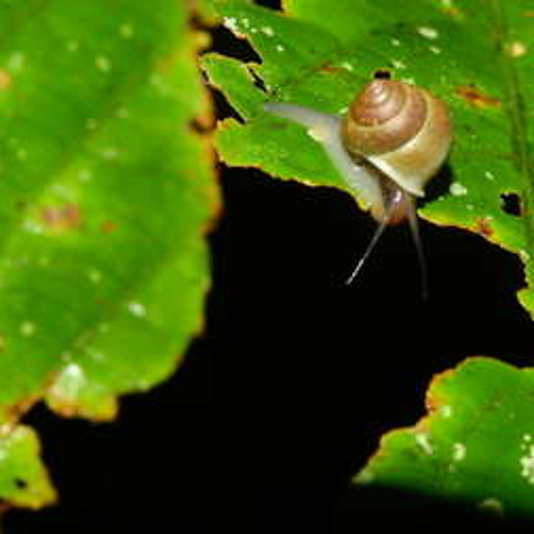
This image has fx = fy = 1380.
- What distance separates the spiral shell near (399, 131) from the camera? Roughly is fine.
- About 15 centimeters
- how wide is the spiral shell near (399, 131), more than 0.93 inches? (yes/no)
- No
